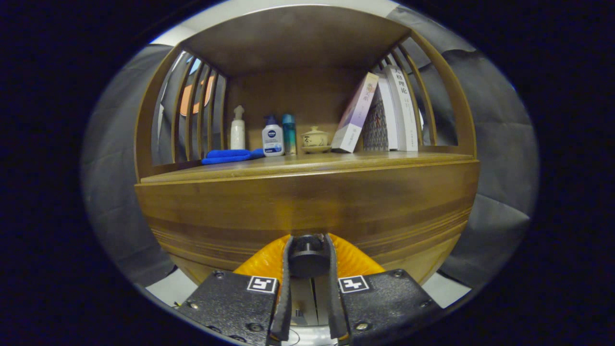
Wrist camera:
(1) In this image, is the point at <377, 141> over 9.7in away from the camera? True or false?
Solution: True
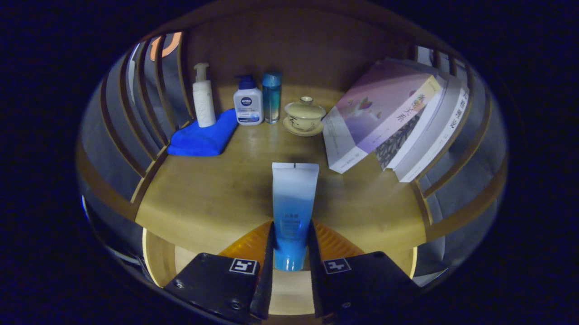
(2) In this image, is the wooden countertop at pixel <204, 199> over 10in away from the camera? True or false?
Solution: False
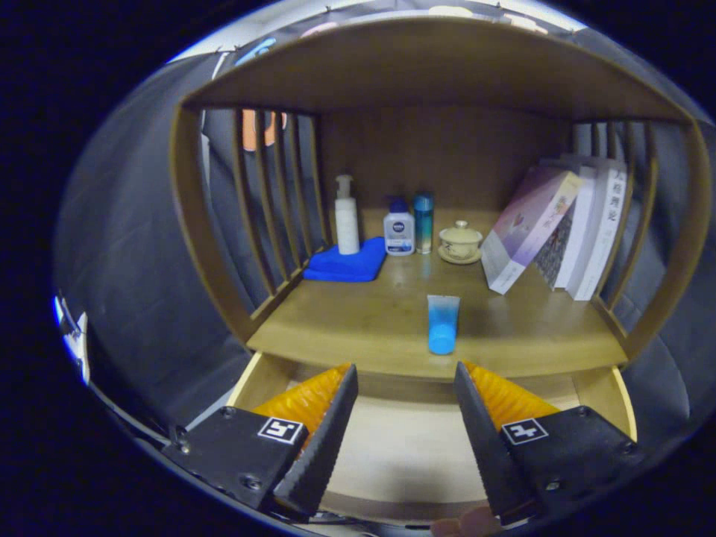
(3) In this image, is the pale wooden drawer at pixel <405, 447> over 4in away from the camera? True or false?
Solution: True
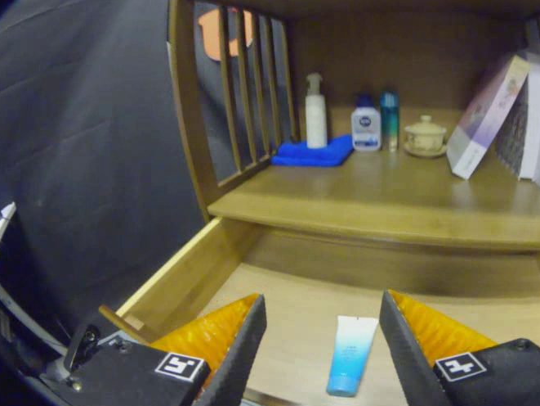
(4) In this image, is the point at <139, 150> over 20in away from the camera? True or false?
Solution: True
